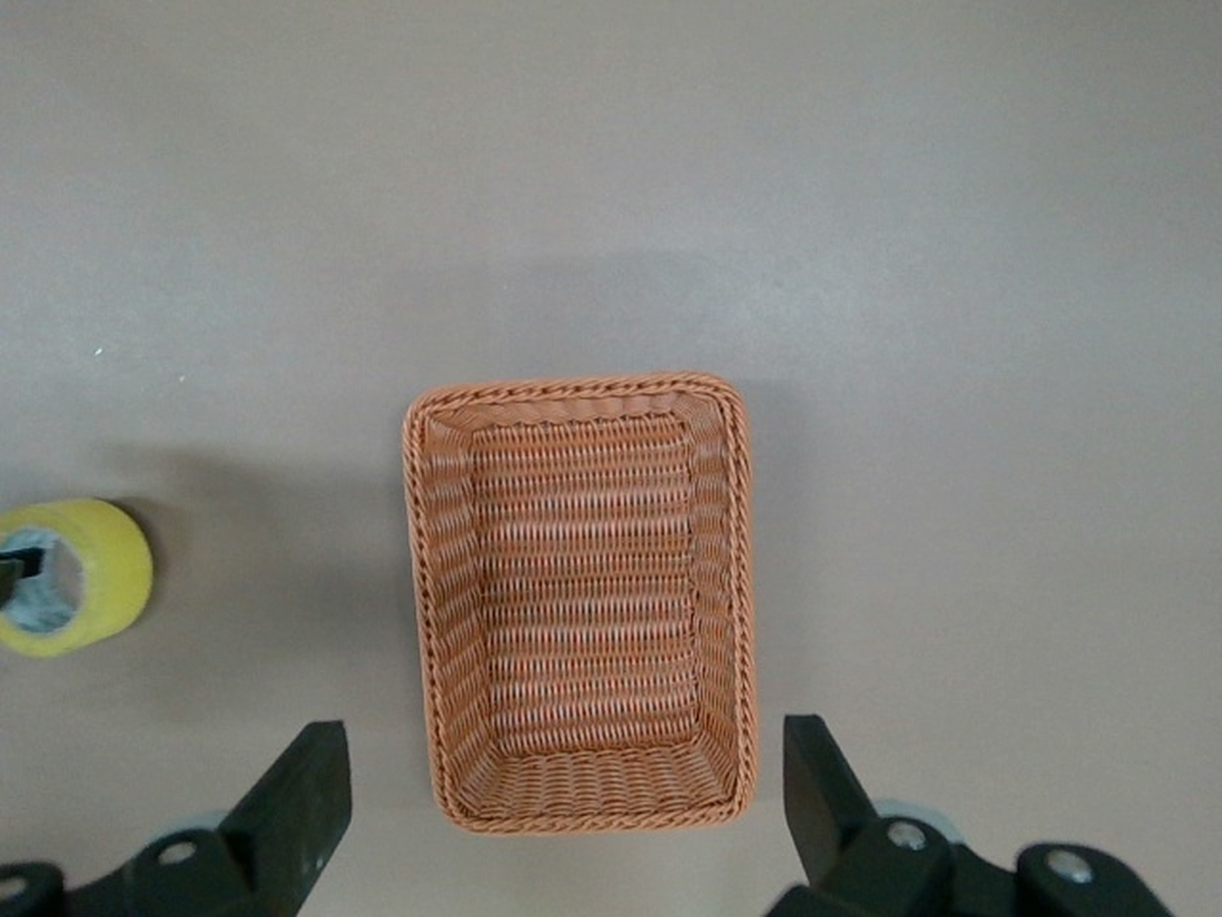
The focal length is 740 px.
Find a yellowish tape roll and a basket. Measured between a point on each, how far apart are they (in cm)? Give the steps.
Yellowish tape roll: at (90, 587), depth ≈ 53.6 cm
Basket: at (579, 511), depth ≈ 58.2 cm
Offset in the image plane ≈ 36.0 cm
Depth offset = 58.2 - 53.6 = 4.6 cm
Distance = √(offset in the image plane² + depth offset²) = √(36.0² + 4.6²) = 36.3 cm
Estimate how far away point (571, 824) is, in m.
0.550
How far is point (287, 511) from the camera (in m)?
0.595
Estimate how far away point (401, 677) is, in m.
0.607
